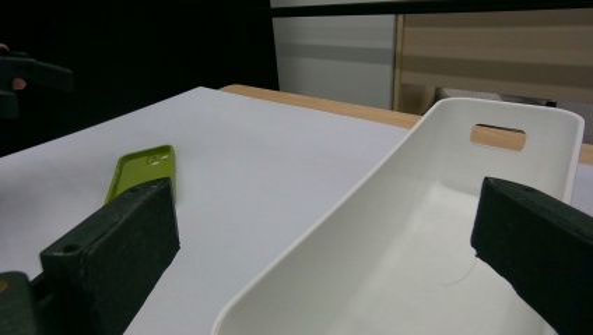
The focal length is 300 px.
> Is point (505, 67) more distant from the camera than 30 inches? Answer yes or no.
Yes
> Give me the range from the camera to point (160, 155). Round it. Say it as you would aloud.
Seventeen inches
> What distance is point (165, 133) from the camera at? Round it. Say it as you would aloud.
Twenty inches
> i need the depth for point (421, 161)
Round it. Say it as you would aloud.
Ten inches
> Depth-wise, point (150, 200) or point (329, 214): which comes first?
Point (150, 200)
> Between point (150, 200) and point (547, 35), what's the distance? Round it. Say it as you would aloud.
Fifty-seven inches
